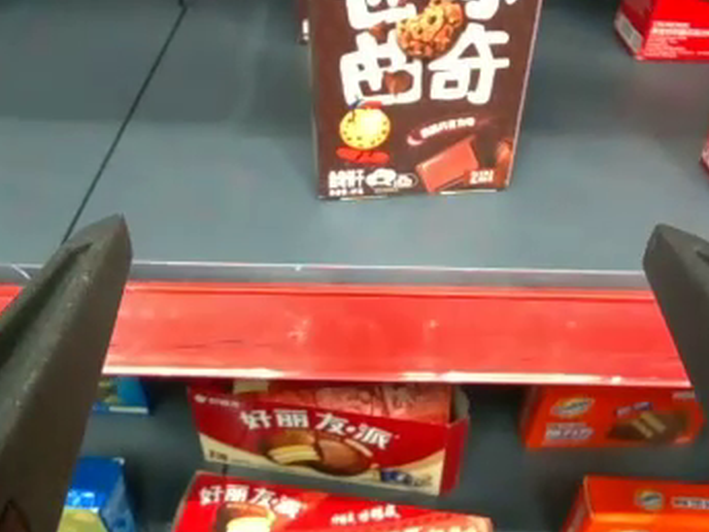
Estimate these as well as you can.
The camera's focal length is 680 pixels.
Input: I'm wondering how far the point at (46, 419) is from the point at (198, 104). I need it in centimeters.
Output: 30.9
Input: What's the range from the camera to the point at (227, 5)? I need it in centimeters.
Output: 46.6
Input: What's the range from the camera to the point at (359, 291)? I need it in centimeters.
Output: 26.5
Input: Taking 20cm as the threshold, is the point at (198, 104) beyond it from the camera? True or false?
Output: true
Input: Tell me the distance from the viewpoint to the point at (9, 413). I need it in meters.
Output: 0.078
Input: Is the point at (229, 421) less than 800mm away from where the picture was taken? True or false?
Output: true
